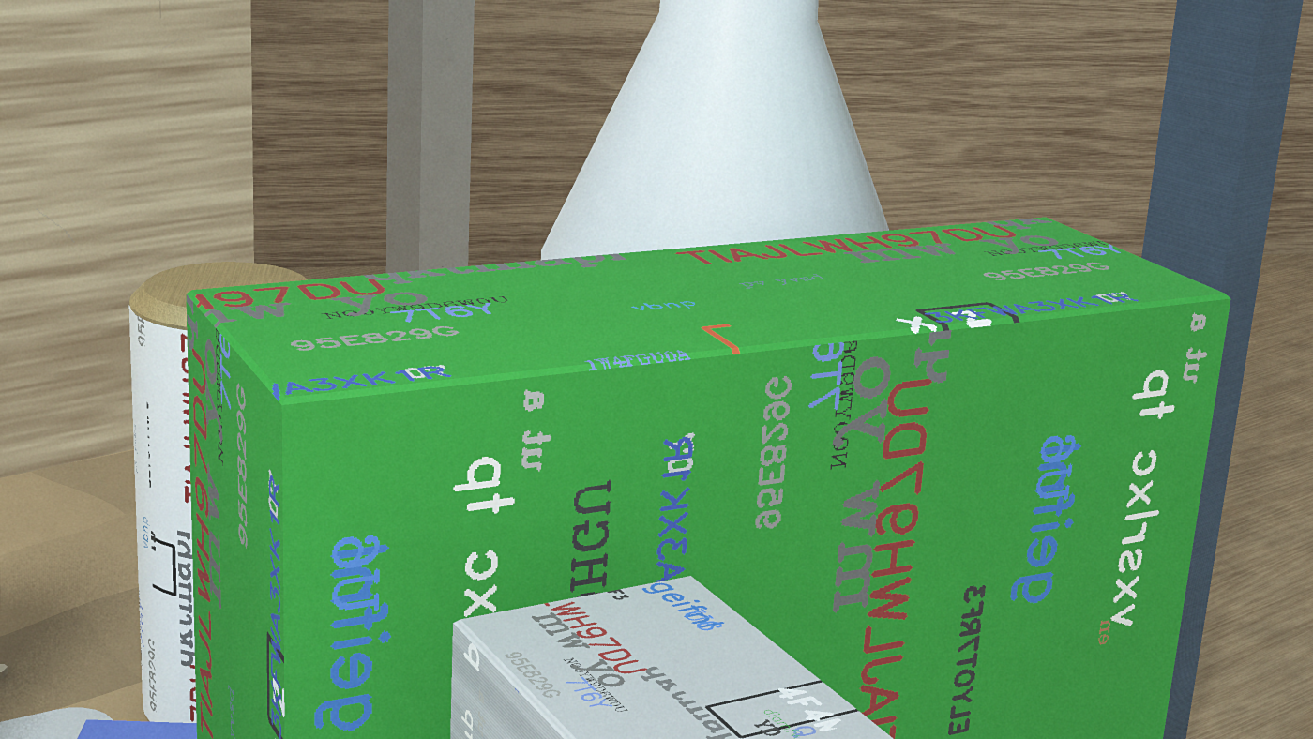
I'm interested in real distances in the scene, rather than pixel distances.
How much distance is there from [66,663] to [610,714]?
1.364ft

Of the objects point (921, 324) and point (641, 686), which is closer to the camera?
point (641, 686)

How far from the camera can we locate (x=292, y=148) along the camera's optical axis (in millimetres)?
3155

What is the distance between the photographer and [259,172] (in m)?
3.156

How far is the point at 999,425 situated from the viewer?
0.341 m

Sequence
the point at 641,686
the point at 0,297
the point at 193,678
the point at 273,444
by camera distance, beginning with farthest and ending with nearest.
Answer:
the point at 0,297 → the point at 193,678 → the point at 273,444 → the point at 641,686

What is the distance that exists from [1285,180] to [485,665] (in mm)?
3503

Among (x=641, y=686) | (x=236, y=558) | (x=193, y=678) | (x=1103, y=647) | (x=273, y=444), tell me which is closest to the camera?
(x=641, y=686)

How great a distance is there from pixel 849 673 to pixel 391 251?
2025mm

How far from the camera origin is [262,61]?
310.0 centimetres

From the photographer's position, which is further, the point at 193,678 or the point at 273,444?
the point at 193,678

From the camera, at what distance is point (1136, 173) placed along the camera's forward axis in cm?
349.9

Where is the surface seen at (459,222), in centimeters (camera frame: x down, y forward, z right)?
(-16.7, 231.2, -22.4)

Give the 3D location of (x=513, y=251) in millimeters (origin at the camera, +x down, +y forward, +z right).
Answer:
(-191, 3293, -232)

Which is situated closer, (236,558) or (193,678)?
(236,558)

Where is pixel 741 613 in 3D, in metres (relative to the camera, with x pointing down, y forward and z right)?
(0.040, 0.329, 0.014)

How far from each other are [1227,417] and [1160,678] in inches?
53.03

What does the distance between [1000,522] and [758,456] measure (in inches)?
2.06

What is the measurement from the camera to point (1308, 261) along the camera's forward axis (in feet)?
11.749

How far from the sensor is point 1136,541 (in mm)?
364

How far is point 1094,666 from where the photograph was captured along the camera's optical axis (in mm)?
369

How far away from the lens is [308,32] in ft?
10.174

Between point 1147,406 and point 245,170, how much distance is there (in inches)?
26.37
